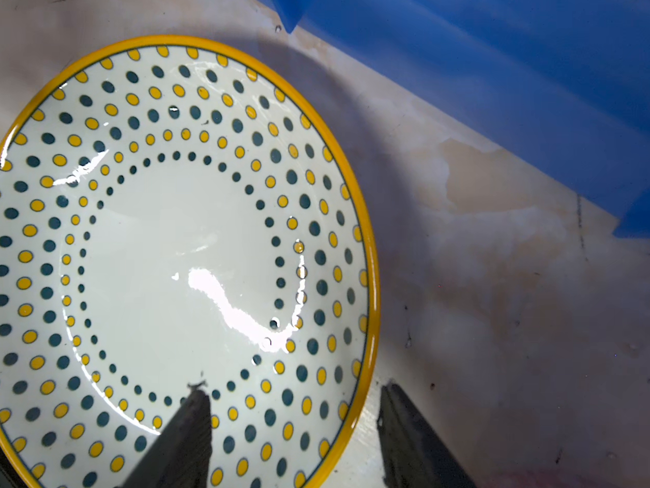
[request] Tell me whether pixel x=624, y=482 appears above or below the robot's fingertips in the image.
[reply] below
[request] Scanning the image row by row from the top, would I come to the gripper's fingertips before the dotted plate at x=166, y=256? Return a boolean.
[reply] false
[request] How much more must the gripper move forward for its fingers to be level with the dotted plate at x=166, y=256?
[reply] 94 mm
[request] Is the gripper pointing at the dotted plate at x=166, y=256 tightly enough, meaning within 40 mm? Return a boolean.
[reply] false
